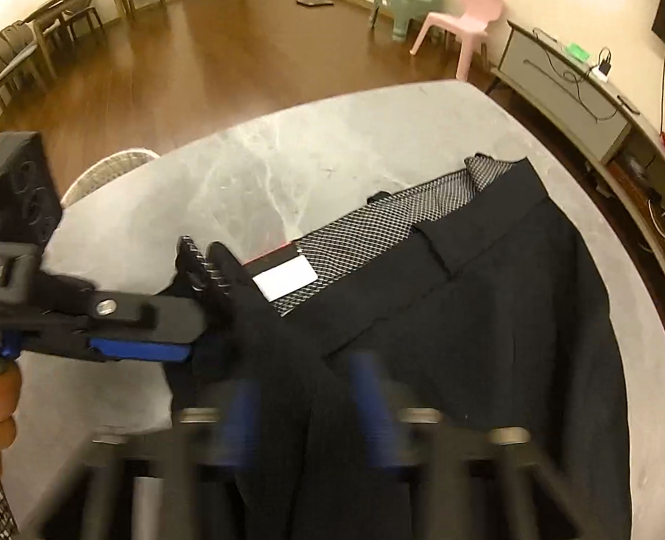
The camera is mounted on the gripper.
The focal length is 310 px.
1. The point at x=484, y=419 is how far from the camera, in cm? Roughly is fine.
15
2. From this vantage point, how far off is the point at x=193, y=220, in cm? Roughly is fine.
19
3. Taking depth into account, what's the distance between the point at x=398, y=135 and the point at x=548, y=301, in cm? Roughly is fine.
19
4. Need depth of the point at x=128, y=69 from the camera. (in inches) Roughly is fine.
55
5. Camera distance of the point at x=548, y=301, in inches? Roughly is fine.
7
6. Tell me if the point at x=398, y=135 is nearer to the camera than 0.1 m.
no
